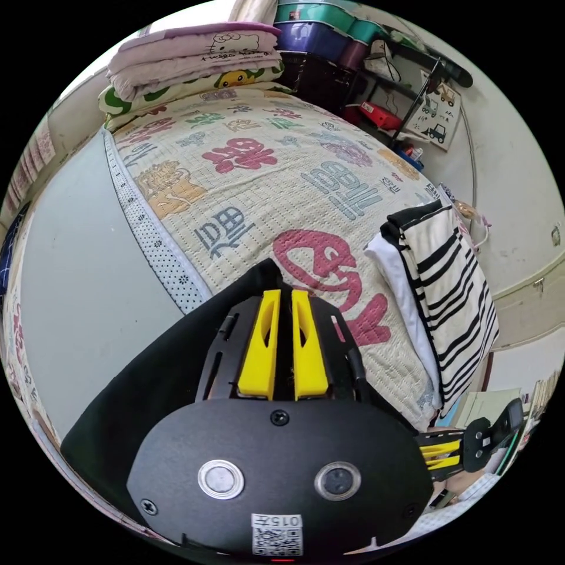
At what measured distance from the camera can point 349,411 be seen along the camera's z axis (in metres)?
0.046

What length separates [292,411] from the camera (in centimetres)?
4.7

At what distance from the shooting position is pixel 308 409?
0.047 meters

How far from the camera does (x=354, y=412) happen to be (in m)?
0.045

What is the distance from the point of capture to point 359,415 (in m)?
0.044

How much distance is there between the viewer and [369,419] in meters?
0.042

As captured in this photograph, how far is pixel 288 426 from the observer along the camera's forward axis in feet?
0.140

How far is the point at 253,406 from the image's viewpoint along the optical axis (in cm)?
4.8

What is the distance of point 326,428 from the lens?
0.135ft
